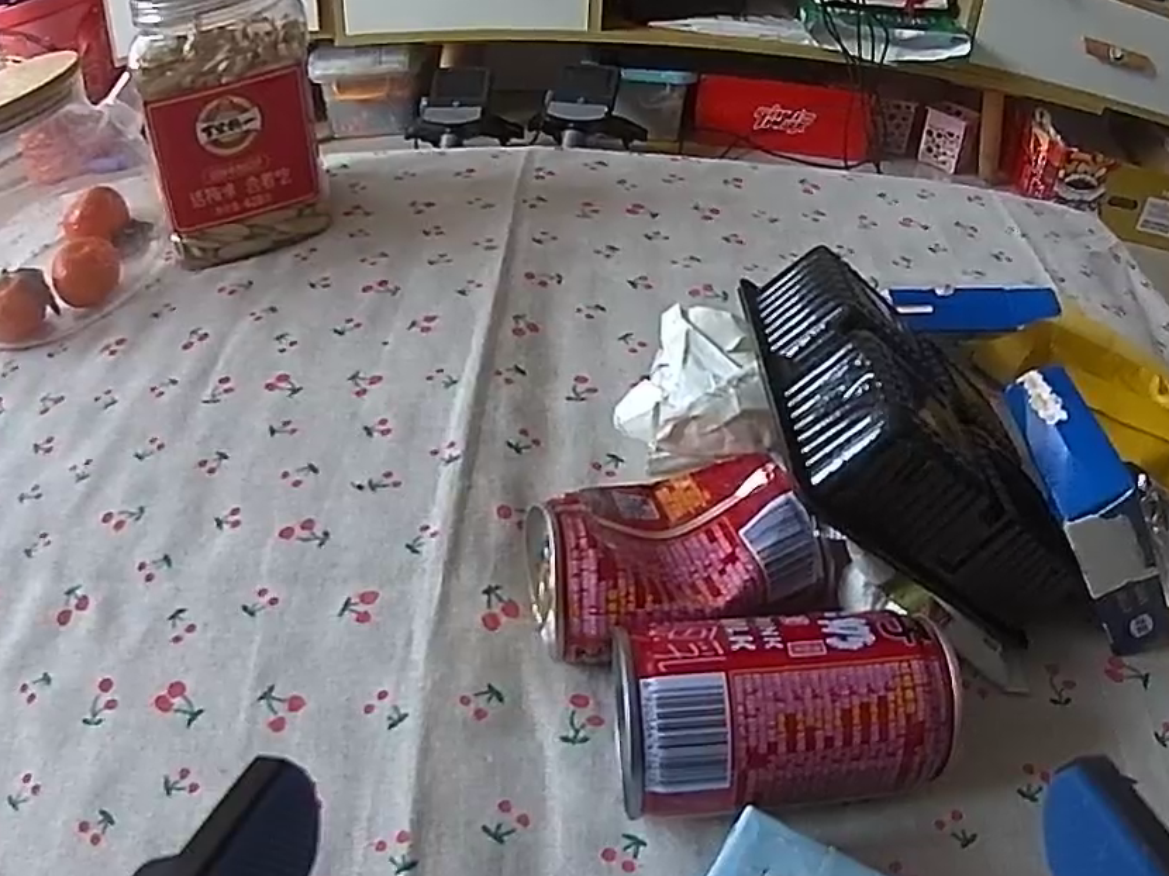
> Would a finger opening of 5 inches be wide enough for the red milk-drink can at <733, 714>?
yes
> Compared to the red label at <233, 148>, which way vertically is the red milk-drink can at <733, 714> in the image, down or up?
down
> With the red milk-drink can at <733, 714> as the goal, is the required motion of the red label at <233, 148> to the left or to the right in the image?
right
